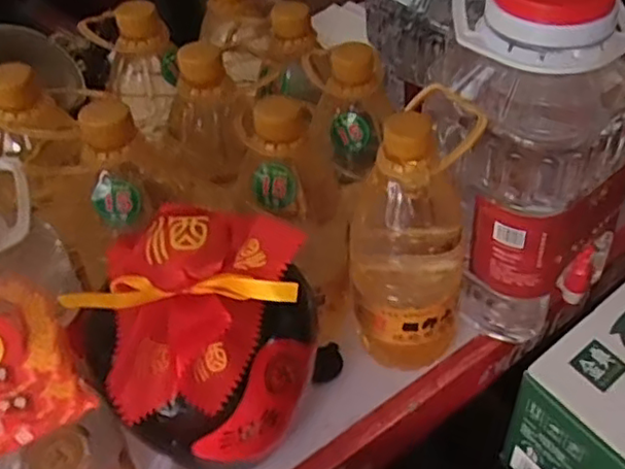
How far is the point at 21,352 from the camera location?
31.5cm

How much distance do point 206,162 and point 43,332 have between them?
253 millimetres

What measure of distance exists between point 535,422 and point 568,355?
0.054 m

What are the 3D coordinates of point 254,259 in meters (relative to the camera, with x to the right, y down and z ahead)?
(-0.031, 0.014, 0.391)

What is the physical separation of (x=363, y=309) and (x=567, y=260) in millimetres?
167

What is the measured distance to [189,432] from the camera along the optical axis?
42.1cm

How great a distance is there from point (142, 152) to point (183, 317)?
0.463 ft

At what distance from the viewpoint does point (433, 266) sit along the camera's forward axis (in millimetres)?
466

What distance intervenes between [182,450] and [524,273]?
27.3 centimetres

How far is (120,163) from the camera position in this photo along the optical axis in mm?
468

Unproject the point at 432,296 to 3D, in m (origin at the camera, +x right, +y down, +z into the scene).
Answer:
(0.092, 0.047, 0.494)

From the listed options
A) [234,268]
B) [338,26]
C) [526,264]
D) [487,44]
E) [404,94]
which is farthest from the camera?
[338,26]

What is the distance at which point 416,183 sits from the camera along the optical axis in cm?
44.6

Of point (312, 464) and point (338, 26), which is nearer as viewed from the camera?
point (312, 464)

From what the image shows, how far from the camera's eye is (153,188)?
47.7cm

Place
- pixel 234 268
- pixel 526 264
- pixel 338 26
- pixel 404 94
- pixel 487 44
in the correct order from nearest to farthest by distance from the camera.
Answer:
pixel 234 268 → pixel 487 44 → pixel 526 264 → pixel 404 94 → pixel 338 26

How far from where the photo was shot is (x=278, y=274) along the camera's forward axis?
39.0 cm

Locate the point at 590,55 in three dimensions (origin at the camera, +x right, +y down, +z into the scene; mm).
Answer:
(182, -118, 412)

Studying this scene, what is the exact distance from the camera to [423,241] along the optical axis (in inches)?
17.68

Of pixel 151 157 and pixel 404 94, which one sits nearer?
pixel 151 157

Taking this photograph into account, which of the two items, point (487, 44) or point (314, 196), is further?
point (314, 196)

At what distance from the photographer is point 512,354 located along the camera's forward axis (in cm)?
60.8

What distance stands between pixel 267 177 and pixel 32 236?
167 millimetres
